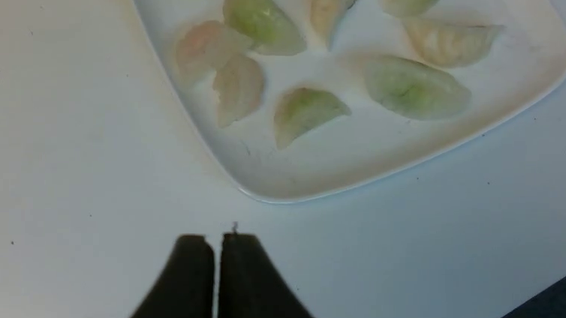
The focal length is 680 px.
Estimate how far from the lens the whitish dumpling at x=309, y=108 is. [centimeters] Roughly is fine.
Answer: 38
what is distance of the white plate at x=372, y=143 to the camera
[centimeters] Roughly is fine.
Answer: 39
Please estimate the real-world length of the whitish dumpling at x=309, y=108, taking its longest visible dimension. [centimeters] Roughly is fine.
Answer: 4
